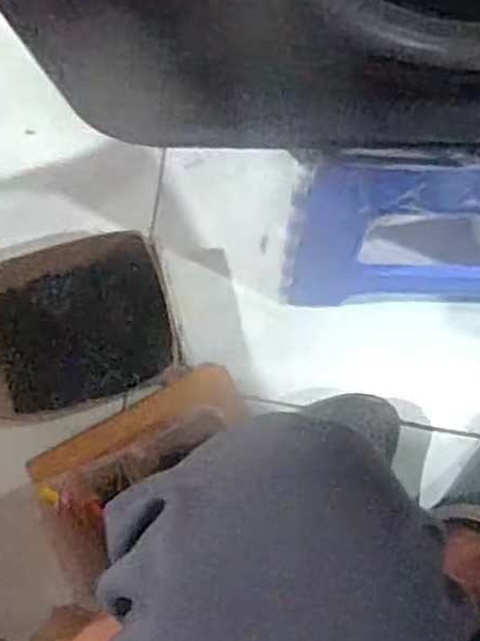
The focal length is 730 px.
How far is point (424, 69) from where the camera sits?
0.408m

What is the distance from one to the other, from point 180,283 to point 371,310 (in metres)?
0.180

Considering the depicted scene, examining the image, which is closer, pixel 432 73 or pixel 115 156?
pixel 432 73

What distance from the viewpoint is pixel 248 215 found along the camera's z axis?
0.720 metres

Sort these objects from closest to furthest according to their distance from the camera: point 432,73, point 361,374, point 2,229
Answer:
point 432,73
point 361,374
point 2,229

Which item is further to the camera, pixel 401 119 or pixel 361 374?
pixel 361 374

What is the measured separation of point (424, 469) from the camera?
64.7 cm

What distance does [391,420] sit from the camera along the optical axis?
63.2cm

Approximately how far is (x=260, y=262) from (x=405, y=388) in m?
0.180

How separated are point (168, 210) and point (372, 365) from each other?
0.784ft

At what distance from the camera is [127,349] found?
0.696 metres

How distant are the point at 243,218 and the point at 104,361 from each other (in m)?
0.186

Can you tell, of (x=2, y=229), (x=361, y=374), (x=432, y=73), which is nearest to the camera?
(x=432, y=73)

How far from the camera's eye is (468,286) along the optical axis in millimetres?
650

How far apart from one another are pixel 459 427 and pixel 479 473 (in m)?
0.061

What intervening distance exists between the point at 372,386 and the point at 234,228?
0.196 m

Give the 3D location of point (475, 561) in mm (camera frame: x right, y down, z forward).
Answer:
(184, 186, 537)

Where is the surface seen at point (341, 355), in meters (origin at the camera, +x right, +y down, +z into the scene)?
(0.096, 0.034, 0.684)

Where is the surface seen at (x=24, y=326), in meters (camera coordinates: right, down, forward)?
(-0.193, 0.010, 0.688)

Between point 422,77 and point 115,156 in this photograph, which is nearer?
point 422,77

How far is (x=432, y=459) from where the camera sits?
25.49 inches

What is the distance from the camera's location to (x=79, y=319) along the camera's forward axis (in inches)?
27.45

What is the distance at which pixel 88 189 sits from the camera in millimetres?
749
